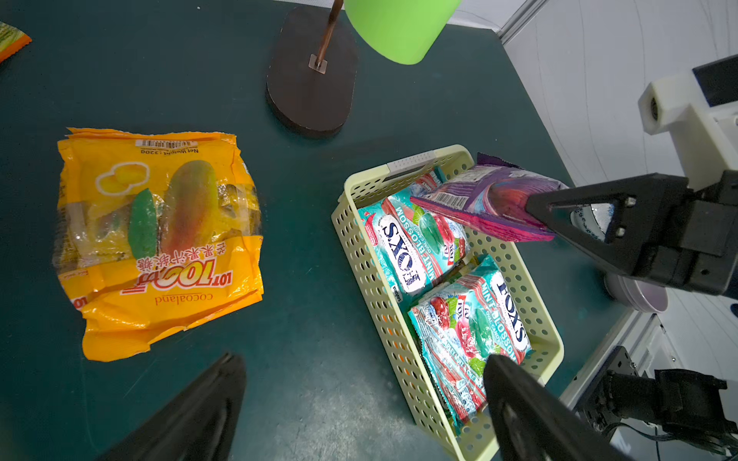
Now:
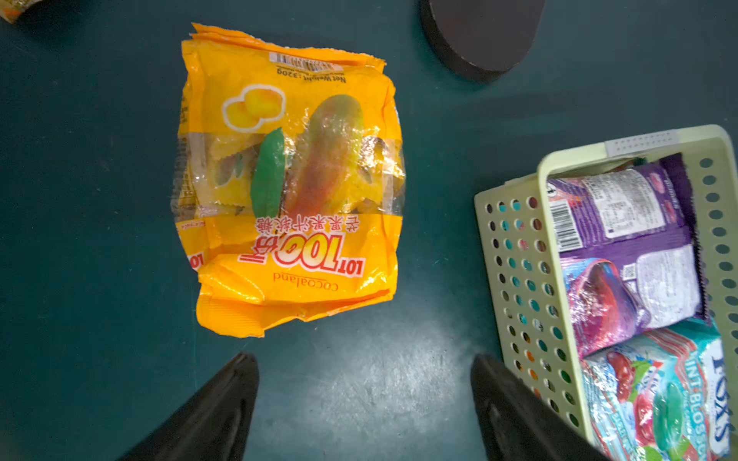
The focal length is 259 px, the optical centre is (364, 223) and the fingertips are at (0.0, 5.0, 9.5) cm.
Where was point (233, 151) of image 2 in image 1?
[109, 211]
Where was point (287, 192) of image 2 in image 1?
[162, 235]
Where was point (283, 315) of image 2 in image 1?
[166, 328]
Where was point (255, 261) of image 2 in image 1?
[137, 291]
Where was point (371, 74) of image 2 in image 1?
[219, 144]
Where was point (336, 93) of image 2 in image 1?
[190, 160]
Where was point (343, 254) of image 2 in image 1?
[216, 272]
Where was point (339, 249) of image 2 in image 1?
[212, 269]
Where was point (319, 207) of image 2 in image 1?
[191, 241]
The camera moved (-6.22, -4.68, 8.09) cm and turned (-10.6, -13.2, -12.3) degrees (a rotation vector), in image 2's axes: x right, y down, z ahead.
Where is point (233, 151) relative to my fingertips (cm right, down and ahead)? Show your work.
In image 1: (109, 211)
Lens distortion: small, but non-square pixels can throw off triangulation
Depth by eye: about 15.0 cm
Right of the camera: about -7.6 cm
Down from the camera: about -3.9 cm
Offset = (right, down, depth) - fingertips = (-7.6, -3.9, 15.0) - (0.0, 5.0, 9.5) = (-7.6, -8.9, 5.5) cm
Between the fingers? no
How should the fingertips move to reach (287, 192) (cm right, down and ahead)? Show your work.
In image 1: (162, 235)
Lens distortion: small
With the camera's turn undone = (162, 235) rotated by (10.6, 13.2, 12.3) degrees = (248, 156)
Shift in x = 248 - 287 = -39 px
Pixels from centre = 248 - 364 = -116 px
Depth = (focal length * move right - pixels from centre * move ahead) / shift = (259 * (-6.22) - (-116) * 8.09) / (-39) = (-1610.98 - (-938.44)) / (-39) = -672.54 / (-39) = 17.2 cm
Right of the camera: about -5.1 cm
Down from the camera: about -1.9 cm
Offset = (right, down, depth) - fingertips = (-5.1, -1.9, 17.2) - (0.0, 5.0, 9.5) = (-5.1, -6.9, 7.7) cm
Between the fingers? no
